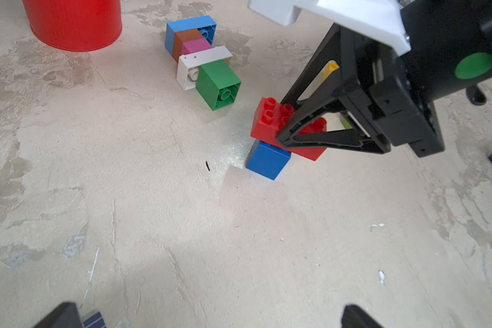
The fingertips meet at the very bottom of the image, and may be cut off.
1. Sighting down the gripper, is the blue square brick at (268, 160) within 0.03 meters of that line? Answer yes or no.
No.
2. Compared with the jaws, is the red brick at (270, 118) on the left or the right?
right
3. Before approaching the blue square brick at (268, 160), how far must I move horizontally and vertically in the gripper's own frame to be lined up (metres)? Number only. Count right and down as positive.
[0.050, 0.027]
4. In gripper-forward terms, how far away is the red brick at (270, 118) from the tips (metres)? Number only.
0.168
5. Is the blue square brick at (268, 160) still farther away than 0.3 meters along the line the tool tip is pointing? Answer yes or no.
No.
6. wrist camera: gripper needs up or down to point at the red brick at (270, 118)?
up
